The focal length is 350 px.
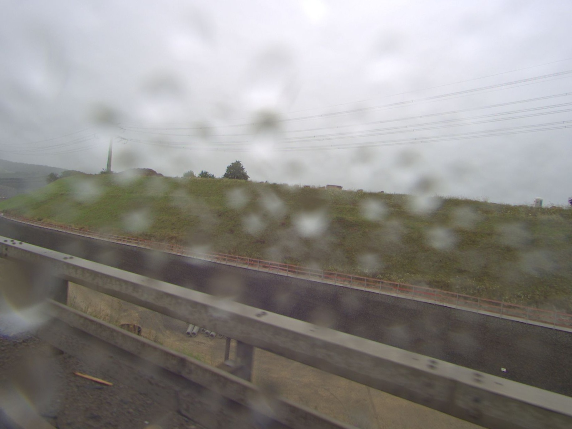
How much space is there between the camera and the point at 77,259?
73788mm

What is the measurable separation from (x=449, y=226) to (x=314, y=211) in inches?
809

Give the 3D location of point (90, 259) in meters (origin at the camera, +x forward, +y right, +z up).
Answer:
(70.35, -39.82, -8.88)

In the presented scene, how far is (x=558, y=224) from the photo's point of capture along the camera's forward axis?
140 ft

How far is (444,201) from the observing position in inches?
2185

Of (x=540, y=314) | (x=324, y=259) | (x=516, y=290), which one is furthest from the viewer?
(x=324, y=259)

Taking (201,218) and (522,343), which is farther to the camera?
(201,218)

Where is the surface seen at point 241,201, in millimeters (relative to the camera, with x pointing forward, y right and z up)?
(70038, -8854, 2574)

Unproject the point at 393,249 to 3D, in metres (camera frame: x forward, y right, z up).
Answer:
(45.28, 13.57, -4.34)

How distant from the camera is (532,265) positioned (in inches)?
1494

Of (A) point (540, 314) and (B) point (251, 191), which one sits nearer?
(A) point (540, 314)

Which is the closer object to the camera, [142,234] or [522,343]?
[522,343]

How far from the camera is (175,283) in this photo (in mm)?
54387

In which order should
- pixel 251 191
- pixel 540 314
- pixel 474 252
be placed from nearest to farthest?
1. pixel 540 314
2. pixel 474 252
3. pixel 251 191

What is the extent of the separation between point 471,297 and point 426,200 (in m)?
23.7

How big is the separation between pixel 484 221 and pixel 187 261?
42.0 metres

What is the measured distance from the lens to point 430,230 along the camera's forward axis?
153 feet

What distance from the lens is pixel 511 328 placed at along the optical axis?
31.6 meters

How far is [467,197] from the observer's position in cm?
5515

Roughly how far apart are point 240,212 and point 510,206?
4252 centimetres

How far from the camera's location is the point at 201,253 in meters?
52.3

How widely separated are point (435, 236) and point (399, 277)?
9.31 meters

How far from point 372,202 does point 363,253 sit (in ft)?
55.6
